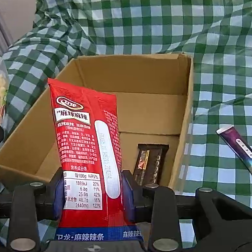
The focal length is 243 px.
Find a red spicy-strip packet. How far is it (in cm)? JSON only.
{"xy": [88, 140], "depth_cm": 14.0}
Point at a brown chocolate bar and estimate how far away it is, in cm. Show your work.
Position in the image: (149, 163)
Edges: (136, 161), (163, 167)
Apparent size = √((163 - 136)² + (167 - 161)²) = 28 px
Real size ≈ 4.6 cm
Depth = focal length · real size / apparent size = 243 · 4.6 / 28 = 39.9 cm
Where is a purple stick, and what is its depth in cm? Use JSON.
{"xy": [246, 156], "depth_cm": 36.7}
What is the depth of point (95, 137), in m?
0.144
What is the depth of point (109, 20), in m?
0.690
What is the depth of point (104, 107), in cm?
16.4
